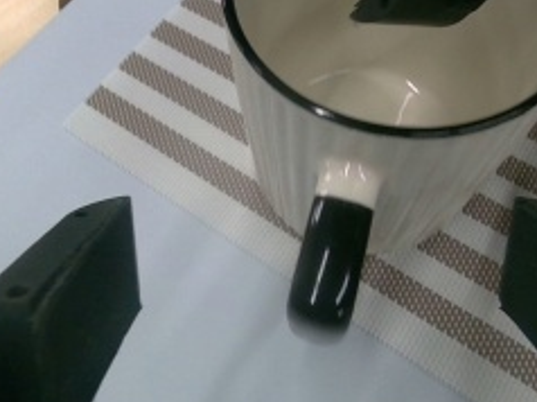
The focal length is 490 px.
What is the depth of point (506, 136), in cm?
10.7
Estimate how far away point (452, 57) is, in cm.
18.4
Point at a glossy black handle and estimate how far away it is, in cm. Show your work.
Pixel: (326, 281)
Edges: (315, 323), (345, 202)
Size in pixels = sqrt((345 - 315)^2 + (323 - 202)^2) = 125 px
Physical size: about 2.7 cm
Depth = focal length * physical size / size in pixels = 490 * 2.7 / 125 = 10.6 cm
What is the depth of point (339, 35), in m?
0.194
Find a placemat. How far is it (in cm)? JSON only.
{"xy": [159, 118], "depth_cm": 21.6}
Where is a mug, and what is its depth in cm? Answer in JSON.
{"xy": [391, 109], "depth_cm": 20.9}
